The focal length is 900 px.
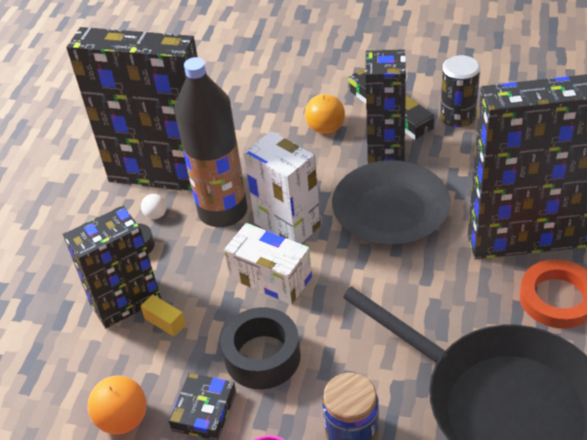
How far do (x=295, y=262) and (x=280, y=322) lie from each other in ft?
0.331

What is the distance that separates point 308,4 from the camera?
6.502 ft

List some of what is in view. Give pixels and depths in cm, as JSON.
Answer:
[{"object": "plate", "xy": [390, 202], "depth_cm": 153.7}, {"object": "box", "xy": [548, 162], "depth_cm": 129.5}]

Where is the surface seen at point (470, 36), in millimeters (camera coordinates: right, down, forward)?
(366, -380, 1855)

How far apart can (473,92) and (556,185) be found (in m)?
0.334

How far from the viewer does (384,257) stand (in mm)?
1456

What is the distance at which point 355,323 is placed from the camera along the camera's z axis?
137.0 cm

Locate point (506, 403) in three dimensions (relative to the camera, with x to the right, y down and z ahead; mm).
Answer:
(296, 256, 1249)

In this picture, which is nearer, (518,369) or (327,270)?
(518,369)

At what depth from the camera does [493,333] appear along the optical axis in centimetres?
129.2

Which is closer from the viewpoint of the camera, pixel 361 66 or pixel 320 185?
pixel 320 185

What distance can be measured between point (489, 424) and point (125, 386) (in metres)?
0.503

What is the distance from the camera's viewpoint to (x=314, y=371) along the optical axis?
1.316 m

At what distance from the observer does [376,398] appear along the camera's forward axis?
1.183 m

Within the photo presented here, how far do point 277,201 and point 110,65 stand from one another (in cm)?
34.1

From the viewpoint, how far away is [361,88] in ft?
5.634

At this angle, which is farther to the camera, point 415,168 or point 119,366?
point 415,168

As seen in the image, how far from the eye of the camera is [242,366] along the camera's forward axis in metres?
1.274
